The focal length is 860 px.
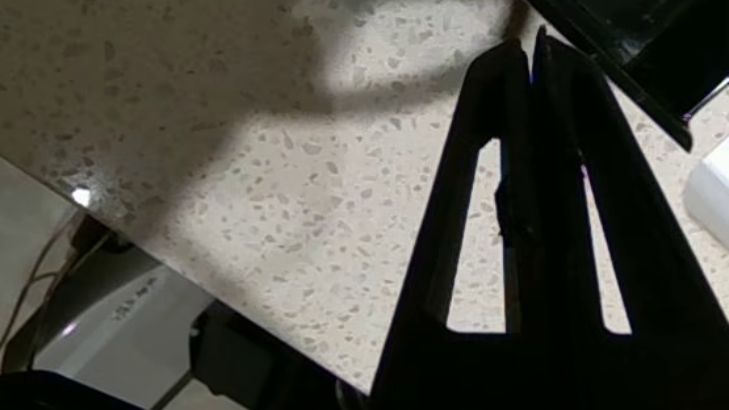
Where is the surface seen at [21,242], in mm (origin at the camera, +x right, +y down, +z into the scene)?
(-516, 51, 1369)

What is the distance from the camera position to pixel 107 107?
0.865 ft

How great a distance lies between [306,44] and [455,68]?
4.6 centimetres

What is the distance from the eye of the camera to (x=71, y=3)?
247 millimetres

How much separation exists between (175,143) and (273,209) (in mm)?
38

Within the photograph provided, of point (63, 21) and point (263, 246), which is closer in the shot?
point (63, 21)

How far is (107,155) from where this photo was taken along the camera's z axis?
0.892ft

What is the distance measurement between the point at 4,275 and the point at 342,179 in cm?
125.2

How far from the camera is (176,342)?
1139 millimetres

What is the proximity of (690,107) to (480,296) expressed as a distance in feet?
0.347

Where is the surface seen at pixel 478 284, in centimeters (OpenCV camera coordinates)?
(3.9, 2.6, 29.4)

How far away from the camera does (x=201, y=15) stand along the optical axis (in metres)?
0.250

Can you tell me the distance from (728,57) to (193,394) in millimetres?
1022

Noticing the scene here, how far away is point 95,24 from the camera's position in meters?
0.251

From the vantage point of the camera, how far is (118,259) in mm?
1094

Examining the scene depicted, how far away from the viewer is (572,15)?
0.227 metres

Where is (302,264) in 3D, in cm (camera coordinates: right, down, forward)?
(-2.0, 1.9, 29.5)

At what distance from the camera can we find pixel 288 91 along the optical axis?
0.264m
